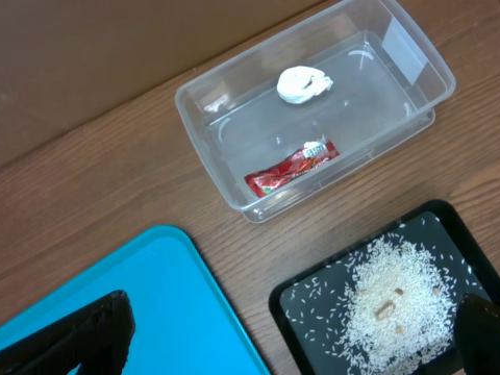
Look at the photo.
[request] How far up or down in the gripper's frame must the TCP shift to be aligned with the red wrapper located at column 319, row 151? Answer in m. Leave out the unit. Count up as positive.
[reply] -0.087
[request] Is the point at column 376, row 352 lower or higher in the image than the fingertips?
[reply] Lower
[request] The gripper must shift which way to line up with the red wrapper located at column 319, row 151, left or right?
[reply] right
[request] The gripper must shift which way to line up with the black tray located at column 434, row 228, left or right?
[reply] right
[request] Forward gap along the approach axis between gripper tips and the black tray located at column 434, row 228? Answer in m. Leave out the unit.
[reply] 0.333
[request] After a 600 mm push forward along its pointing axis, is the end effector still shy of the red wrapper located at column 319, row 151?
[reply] No
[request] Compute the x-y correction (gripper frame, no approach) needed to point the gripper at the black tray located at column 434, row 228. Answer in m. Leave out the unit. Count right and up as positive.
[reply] 0.197, -0.178
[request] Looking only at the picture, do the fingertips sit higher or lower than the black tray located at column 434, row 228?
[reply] Lower
